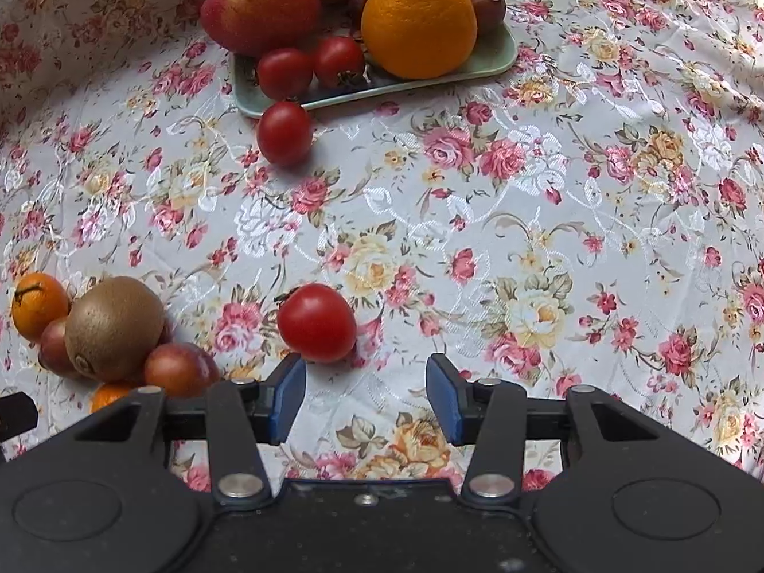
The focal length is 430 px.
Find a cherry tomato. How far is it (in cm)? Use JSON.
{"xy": [316, 323], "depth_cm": 17.8}
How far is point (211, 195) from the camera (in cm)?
23.2
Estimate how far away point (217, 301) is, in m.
0.21
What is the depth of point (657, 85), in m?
0.23
